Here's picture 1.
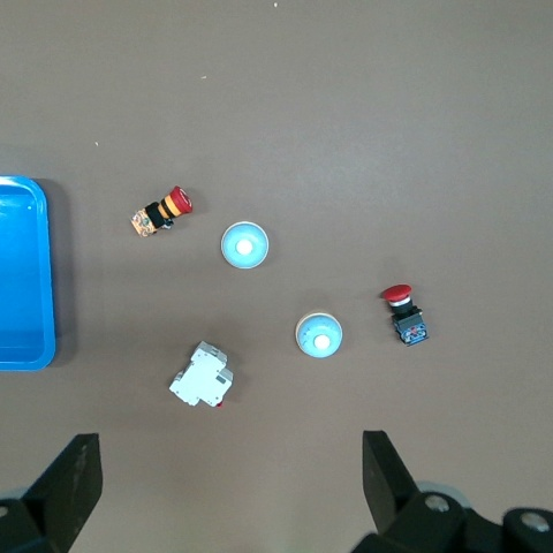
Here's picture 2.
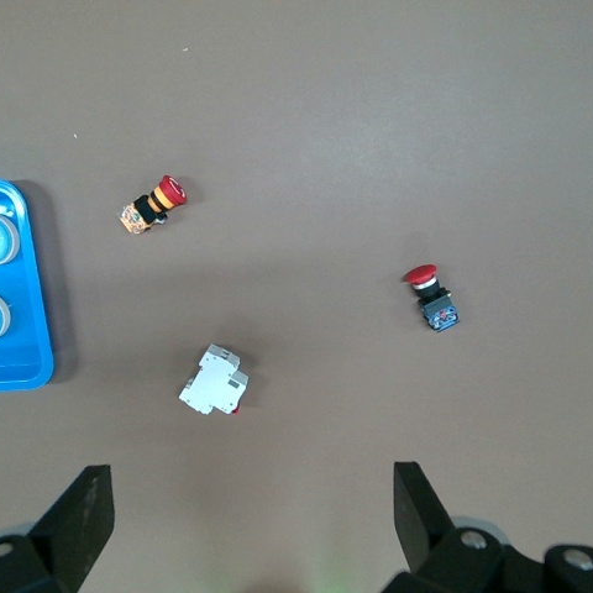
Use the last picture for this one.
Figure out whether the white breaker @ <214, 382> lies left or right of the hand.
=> It's left for the white breaker @ <214, 382>.
